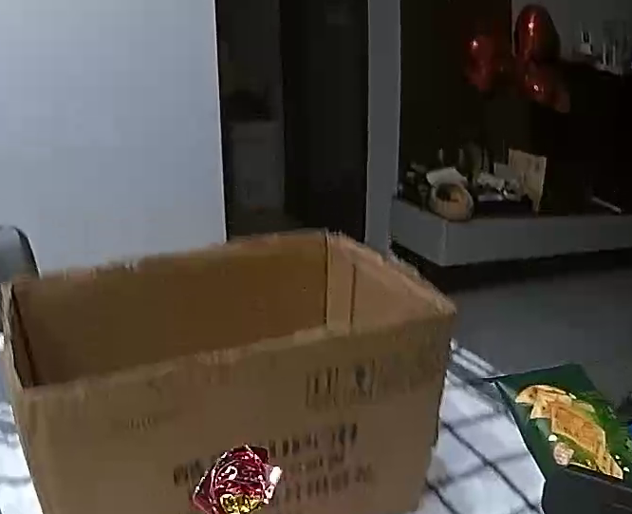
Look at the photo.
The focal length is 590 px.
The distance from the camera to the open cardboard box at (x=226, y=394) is 26.0 cm.
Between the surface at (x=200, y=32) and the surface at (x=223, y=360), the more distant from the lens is the surface at (x=200, y=32).
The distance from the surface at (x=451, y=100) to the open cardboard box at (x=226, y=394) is 261.4 cm.
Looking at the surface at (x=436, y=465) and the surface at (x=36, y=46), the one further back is the surface at (x=36, y=46).
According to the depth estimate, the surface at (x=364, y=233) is 305.4 cm from the camera.
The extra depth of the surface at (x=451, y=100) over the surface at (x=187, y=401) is 239.5 cm.
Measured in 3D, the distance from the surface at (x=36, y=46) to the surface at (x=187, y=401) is 122.1 cm.
